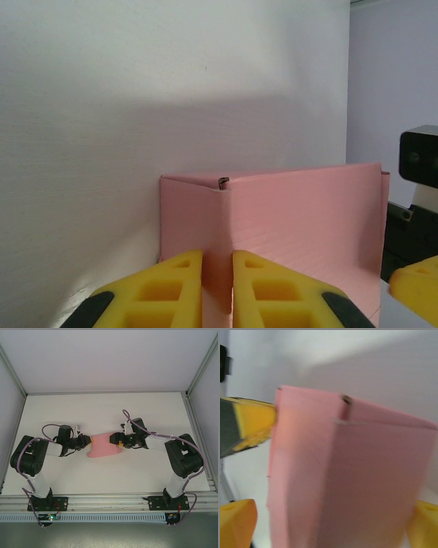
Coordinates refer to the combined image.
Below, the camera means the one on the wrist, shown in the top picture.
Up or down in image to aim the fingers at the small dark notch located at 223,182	up
